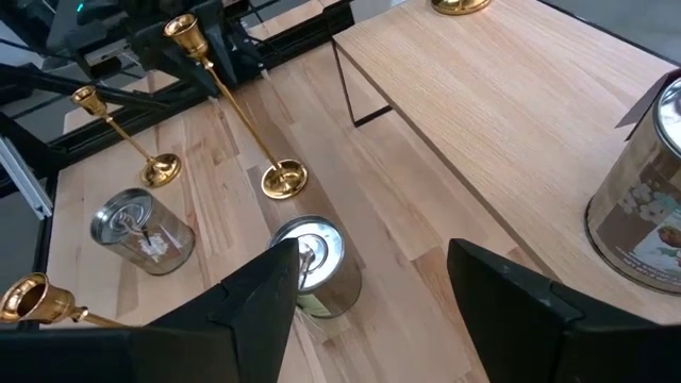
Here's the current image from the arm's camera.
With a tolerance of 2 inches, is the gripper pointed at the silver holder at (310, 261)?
nope
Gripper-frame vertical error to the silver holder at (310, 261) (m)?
down 0.110 metres
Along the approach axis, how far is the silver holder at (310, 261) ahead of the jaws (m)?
around 0.173 metres
